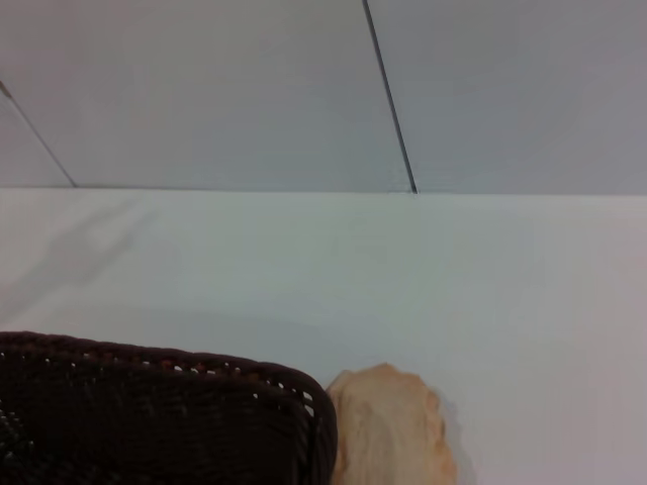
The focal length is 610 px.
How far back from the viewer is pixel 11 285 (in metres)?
0.58

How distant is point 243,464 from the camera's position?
0.32 m

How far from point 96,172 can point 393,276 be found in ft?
1.20

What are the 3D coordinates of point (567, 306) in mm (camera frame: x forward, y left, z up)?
(382, -147, -39)

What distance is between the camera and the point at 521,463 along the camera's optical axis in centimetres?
31.9

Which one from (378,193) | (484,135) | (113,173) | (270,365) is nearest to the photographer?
(270,365)

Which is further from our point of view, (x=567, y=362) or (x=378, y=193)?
(x=378, y=193)

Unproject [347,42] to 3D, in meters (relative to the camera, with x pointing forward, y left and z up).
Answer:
(0.421, -0.012, 0.138)

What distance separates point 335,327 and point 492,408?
0.12m

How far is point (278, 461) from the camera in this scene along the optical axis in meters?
0.31

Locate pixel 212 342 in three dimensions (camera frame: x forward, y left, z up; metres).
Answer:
(0.448, 0.086, -0.072)

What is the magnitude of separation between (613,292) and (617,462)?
0.11 metres

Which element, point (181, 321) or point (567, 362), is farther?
point (181, 321)

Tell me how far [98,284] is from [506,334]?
35.3 centimetres

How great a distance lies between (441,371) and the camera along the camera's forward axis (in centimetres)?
37.3

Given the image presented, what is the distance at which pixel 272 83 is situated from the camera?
0.47 metres

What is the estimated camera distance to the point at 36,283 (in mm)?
571

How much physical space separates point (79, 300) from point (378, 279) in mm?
267

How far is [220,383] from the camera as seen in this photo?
29.0 centimetres

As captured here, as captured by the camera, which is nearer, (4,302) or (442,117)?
(442,117)

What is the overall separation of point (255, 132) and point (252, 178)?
58mm

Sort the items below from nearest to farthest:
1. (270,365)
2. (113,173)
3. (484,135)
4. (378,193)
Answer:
(270,365) → (484,135) → (378,193) → (113,173)

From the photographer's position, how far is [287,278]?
47.6 centimetres
